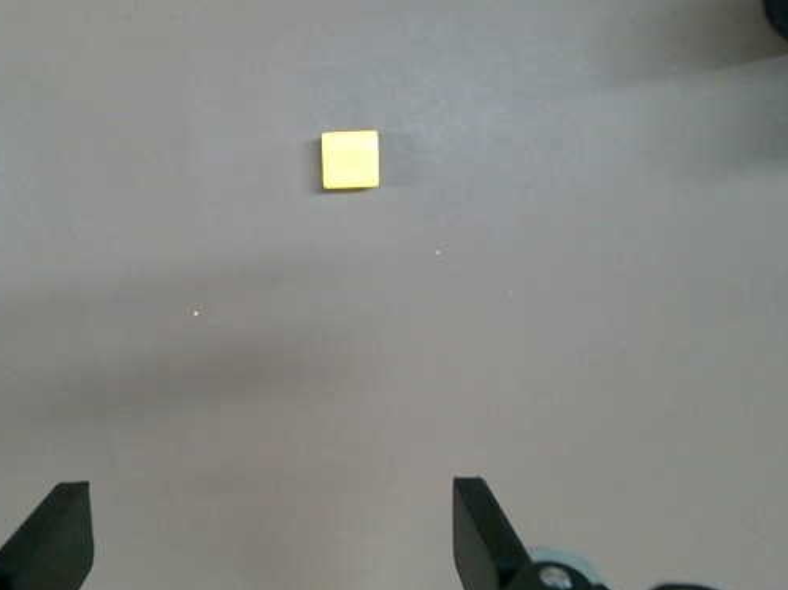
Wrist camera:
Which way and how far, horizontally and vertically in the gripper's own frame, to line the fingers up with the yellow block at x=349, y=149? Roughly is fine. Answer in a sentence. To center the yellow block at x=349, y=149 on the tool axis, the gripper moves 5 centimeters to the right and 12 centimeters up.
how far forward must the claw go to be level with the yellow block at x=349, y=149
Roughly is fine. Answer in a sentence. Moving straight along its axis, the tool tip reaches the level of the yellow block at x=349, y=149 after 40 centimeters.
